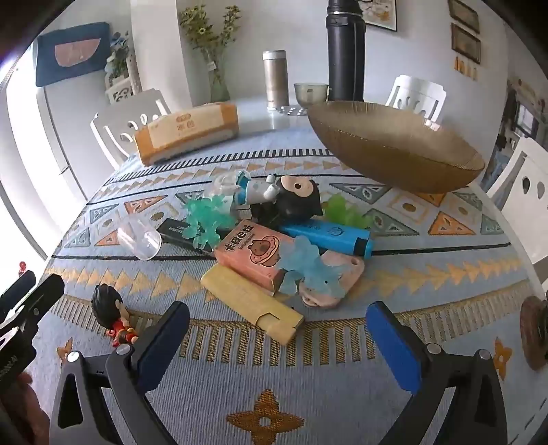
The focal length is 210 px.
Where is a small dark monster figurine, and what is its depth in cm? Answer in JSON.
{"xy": [297, 200], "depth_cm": 15.3}
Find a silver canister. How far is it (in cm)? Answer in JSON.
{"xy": [274, 71], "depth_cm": 44.5}
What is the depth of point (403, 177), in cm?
17.4
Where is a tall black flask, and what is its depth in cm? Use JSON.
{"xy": [351, 80], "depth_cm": 41.0}
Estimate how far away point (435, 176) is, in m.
0.151
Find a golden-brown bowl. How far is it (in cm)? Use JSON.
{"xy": [400, 152], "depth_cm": 14.5}
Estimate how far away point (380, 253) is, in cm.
16.6
